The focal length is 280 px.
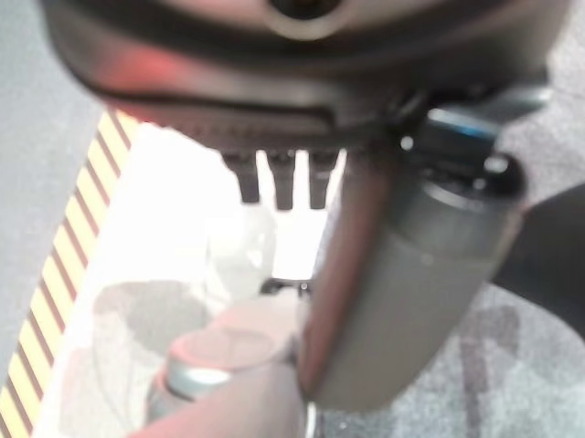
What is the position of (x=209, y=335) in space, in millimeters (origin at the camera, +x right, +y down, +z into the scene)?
(-56, 62, 160)

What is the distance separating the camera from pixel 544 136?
538 millimetres

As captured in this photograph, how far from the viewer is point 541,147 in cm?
53.6

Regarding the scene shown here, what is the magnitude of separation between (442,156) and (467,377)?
0.558 metres

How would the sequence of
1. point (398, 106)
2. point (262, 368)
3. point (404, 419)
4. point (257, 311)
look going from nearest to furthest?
1. point (398, 106)
2. point (262, 368)
3. point (257, 311)
4. point (404, 419)

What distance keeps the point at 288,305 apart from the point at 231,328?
0.125 m

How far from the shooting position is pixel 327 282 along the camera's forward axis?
0.216ft

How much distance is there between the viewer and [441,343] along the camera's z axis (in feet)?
0.210

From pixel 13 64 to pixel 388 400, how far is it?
2.632 feet

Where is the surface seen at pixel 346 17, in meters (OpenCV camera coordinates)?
(0.006, -0.029, 0.038)

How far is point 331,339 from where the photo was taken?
0.222 ft

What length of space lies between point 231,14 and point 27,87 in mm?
722

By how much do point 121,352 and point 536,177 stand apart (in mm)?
814

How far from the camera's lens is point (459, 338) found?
478 millimetres

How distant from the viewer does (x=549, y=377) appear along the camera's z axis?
0.477 meters

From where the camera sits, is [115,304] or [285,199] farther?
[115,304]

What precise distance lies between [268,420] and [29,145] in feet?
2.133

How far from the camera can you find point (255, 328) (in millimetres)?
194

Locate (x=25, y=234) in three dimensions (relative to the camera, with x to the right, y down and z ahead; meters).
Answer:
(-0.485, 0.010, 0.473)

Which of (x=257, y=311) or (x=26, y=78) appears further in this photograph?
(x=26, y=78)

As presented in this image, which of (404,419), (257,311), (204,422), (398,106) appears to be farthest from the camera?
(404,419)

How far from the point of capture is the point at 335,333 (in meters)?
0.065
